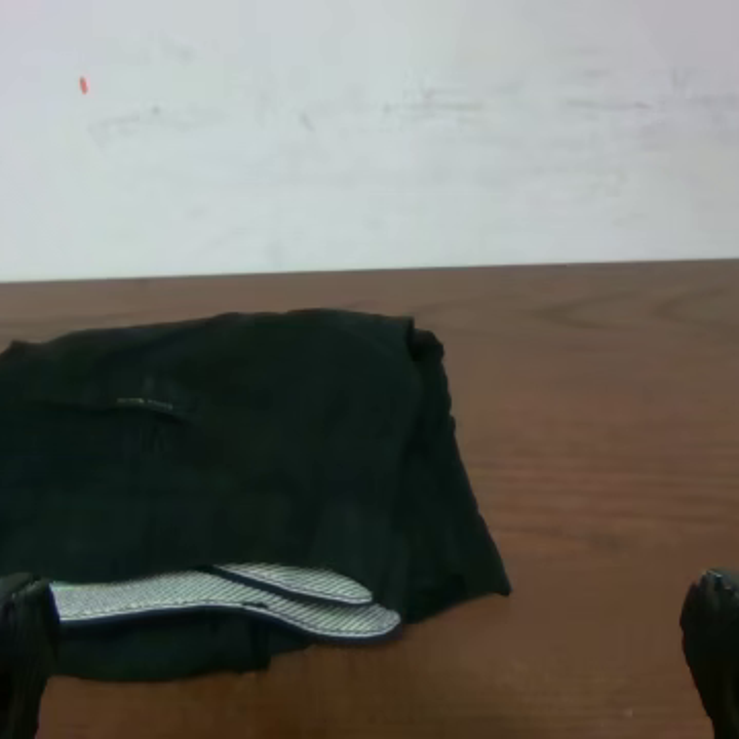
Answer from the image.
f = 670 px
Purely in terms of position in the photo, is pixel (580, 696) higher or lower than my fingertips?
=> Pixel (580, 696) is lower in the photo.
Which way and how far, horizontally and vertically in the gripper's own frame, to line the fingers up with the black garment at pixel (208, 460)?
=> Move the gripper 7.3 cm left and 9.4 cm down.
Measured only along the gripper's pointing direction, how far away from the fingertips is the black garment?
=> Around 17.7 cm to go.
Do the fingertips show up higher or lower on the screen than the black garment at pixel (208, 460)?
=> In the image, the fingertips appear lower than the black garment at pixel (208, 460).
